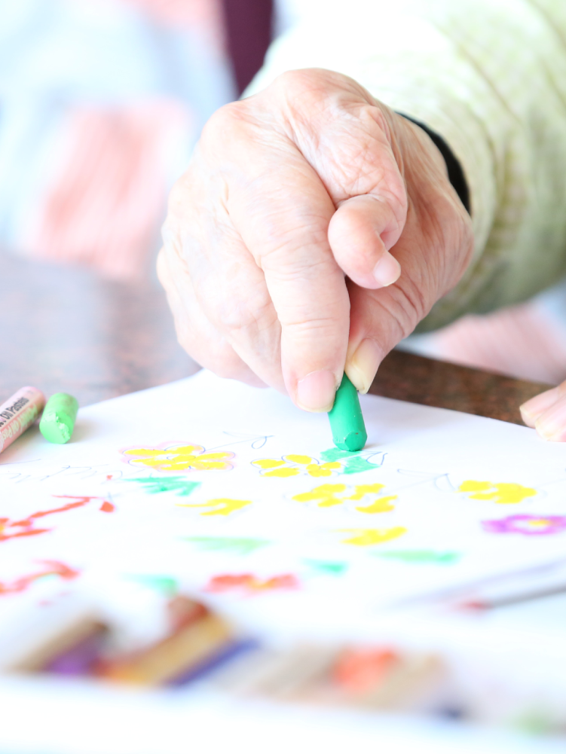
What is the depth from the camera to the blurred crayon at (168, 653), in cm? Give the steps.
Edge pixels: (123, 684), (211, 610)
True size across the line of sight ≈ 3.0 cm
Size in pixels = sqrt((211 - 123)^2 + (684 - 610)^2) = 115 px
Focal length ≈ 2500 px
Depth = focal length * true size / size in pixels = 2500 * 3.0 / 115 = 65.2 cm
